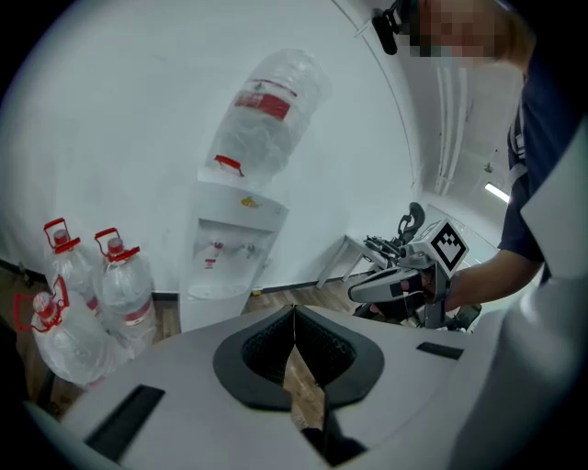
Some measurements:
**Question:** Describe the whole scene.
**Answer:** A white water dispenser with a large clear bottle on top stands against a white wall, and more clear bottles with red handles are on the floor to the left. On the right, a person in a dark blue shirt has a hand at a gripper device with a black-and-white square marker on it. A desk and a black chair are in the background, and the camera's own gripper is at the bottom.

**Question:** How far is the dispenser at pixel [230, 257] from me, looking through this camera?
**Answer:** approx. 45.9 cm

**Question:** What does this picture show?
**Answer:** It shows a wide-angle view from a gripper camera of a room with a water dispenser, large water bottles and a person with a device that has a black-and-white marker.

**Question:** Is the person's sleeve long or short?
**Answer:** Short

